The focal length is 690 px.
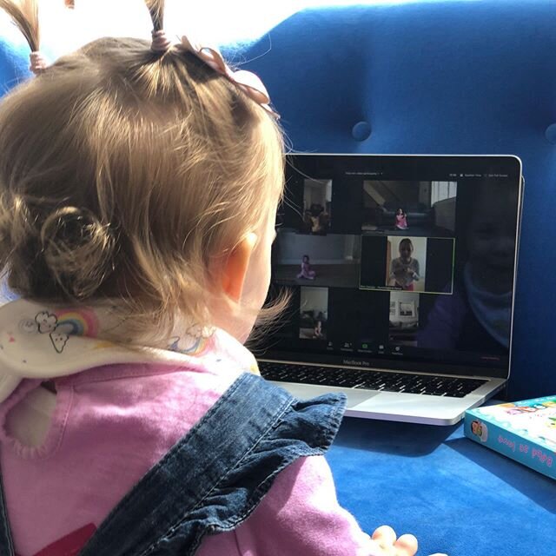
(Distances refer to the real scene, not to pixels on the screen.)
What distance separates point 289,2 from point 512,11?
401 millimetres

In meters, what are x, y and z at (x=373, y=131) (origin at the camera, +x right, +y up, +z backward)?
(0.15, 0.22, -1.05)

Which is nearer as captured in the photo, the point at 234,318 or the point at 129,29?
the point at 234,318

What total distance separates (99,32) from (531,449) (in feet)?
2.45

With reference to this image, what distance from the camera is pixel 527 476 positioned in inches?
24.9

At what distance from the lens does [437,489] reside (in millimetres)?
608

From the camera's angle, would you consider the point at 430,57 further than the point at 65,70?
Yes

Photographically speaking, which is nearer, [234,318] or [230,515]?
[230,515]

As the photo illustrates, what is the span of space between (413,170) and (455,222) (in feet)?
0.29

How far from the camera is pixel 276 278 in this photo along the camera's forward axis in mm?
992

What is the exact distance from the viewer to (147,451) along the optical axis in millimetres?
424

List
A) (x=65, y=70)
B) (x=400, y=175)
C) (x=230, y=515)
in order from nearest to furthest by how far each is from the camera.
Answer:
(x=230, y=515) < (x=65, y=70) < (x=400, y=175)

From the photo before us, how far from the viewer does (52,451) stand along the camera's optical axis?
429mm

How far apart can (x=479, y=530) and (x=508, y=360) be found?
0.38 m

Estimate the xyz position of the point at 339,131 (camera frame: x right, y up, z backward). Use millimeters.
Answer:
(96, 230, -1077)

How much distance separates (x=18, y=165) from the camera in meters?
0.47

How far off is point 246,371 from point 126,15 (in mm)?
726

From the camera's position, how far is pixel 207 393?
0.44m

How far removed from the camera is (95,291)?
1.50 feet

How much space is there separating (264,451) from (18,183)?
0.24 meters

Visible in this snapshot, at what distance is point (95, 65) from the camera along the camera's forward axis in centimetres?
50

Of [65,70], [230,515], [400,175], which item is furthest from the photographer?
[400,175]

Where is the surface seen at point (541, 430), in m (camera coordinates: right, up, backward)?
(0.26, -0.15, -0.66)
